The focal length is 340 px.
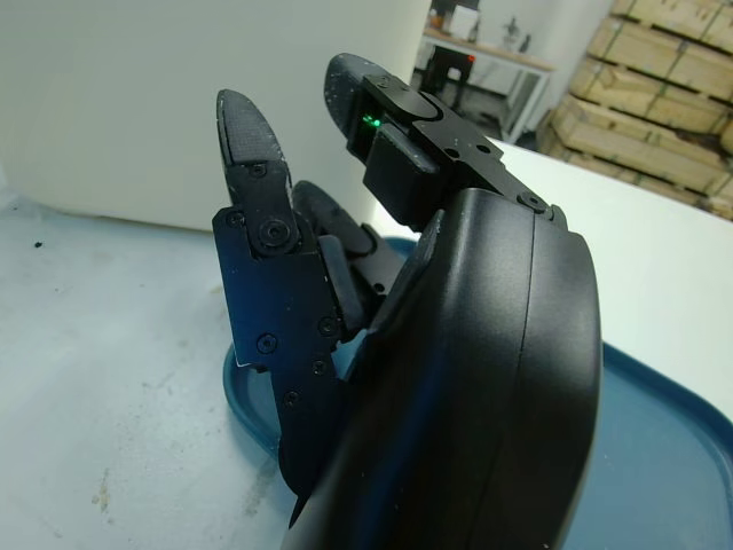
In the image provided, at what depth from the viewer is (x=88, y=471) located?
0.117 metres

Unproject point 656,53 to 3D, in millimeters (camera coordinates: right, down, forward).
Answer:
(2159, -1539, 2374)

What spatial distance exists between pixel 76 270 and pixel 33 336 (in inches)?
1.68

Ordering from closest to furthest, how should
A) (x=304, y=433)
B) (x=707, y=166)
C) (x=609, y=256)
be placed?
(x=304, y=433), (x=609, y=256), (x=707, y=166)

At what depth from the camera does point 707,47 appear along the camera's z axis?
2.211 m

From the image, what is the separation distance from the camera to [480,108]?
352.2cm

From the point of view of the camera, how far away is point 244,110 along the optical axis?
0.089 metres

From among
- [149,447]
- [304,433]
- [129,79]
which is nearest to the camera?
[304,433]

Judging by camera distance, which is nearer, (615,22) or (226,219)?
(226,219)

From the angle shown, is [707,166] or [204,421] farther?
[707,166]

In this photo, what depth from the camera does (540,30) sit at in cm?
302.1

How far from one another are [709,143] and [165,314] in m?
3.355

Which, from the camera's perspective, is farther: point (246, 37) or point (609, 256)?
point (609, 256)

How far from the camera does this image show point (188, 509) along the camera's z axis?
116mm

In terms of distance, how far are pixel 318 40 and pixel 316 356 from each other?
14.1 cm

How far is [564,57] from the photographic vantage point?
2.980m

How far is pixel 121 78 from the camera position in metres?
0.159

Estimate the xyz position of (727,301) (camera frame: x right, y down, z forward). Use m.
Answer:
(0.345, 0.030, 0.307)

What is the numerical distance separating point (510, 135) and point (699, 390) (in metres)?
3.572

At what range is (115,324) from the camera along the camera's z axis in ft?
0.530

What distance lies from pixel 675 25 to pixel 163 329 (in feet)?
11.688

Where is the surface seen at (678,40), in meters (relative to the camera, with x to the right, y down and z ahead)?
(2.259, -1.590, 2.288)
